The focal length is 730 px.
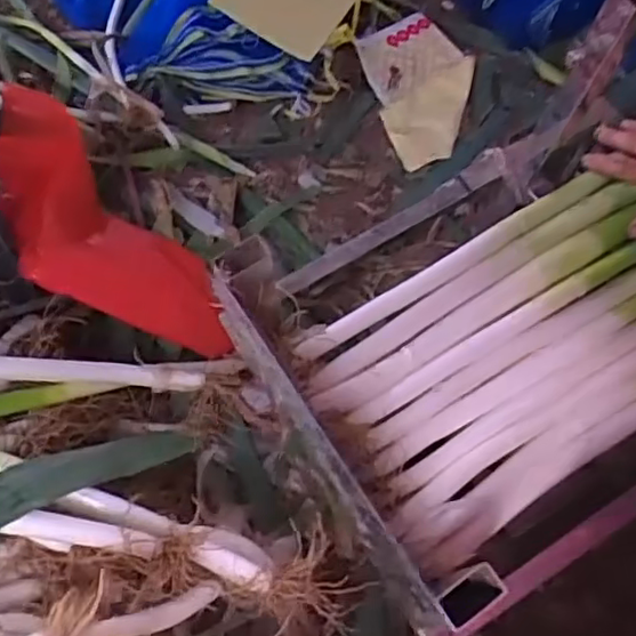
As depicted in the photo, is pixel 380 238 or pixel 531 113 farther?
pixel 531 113

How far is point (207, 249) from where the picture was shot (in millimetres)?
897

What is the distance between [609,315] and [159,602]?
0.457 metres

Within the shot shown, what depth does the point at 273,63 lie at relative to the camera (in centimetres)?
101.8

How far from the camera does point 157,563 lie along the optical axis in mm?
563

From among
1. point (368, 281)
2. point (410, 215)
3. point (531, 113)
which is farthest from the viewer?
point (531, 113)

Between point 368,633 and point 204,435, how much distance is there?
0.249 meters

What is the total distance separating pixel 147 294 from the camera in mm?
786

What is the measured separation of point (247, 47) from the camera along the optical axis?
1.013 meters

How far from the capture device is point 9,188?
73.7cm

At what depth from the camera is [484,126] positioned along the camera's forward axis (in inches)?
40.10

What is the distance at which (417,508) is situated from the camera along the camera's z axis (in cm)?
59.1

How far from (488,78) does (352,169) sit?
255mm

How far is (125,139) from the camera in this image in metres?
0.982

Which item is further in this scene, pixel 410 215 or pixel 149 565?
pixel 410 215

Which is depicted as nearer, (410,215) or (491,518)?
(491,518)

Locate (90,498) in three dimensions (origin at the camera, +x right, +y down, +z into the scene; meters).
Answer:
(-0.184, 0.146, 0.590)

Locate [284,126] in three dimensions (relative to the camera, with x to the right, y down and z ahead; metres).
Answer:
(-0.048, -0.275, 1.035)

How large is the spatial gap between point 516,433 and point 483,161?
0.932ft

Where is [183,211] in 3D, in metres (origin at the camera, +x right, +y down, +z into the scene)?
(-0.175, -0.138, 0.934)

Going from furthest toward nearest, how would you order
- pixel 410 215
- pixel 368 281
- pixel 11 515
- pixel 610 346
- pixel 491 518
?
pixel 368 281, pixel 410 215, pixel 610 346, pixel 491 518, pixel 11 515

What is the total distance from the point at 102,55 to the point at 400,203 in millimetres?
461

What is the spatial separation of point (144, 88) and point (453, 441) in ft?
2.220
